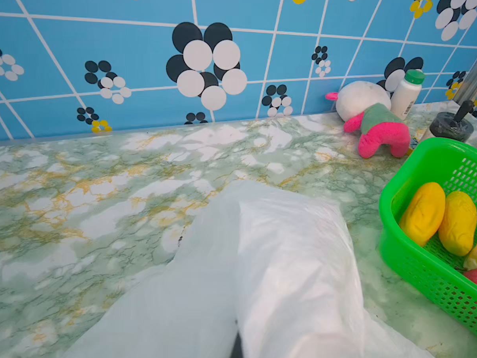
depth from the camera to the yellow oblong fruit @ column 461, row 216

Approximately 397 mm

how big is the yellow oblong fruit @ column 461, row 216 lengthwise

Approximately 100 mm

